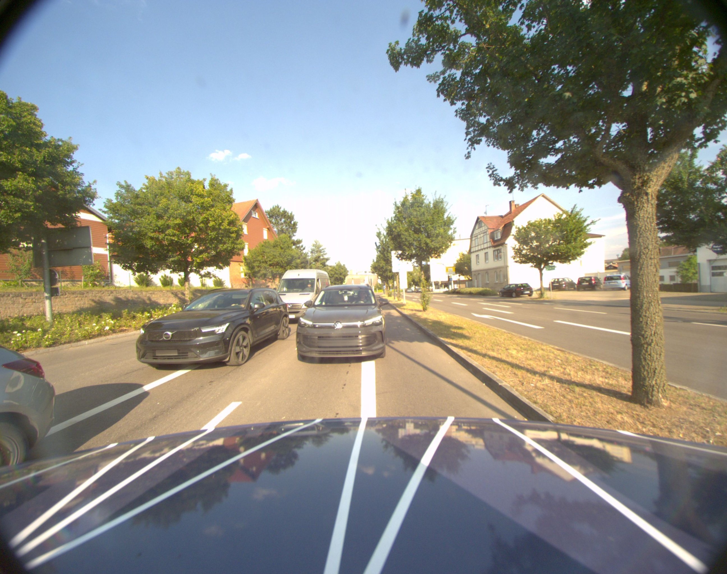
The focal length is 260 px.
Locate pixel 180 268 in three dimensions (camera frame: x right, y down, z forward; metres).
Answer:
(-10.80, -1.27, 14.95)

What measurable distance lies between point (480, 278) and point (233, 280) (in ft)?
119

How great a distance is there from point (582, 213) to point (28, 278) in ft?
127

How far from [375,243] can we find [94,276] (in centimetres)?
2197

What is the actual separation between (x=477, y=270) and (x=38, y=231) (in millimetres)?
44050

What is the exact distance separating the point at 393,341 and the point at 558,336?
4929 millimetres

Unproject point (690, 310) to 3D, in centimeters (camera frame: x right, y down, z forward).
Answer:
(1539, 97, 1208)

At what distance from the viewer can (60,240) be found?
9256 mm

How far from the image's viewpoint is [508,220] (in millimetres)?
34964

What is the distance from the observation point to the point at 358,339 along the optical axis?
4660 millimetres

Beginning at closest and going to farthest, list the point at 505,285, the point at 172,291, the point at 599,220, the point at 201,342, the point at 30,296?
1. the point at 201,342
2. the point at 30,296
3. the point at 599,220
4. the point at 172,291
5. the point at 505,285

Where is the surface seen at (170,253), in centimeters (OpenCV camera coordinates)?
(-1159, -214, 1521)

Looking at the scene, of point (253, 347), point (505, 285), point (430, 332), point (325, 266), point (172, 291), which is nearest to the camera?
point (253, 347)

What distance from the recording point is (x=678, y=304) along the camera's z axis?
45.8 feet

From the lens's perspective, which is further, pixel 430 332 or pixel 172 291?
pixel 172 291

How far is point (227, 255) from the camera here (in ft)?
54.4

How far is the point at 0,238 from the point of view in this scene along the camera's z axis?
7069 mm

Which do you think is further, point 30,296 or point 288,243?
point 288,243

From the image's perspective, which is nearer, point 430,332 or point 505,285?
point 430,332

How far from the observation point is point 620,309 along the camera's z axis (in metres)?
14.1

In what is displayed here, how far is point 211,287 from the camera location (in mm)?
29082

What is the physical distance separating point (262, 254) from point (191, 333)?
2175 cm

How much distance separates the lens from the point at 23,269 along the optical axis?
1574 centimetres
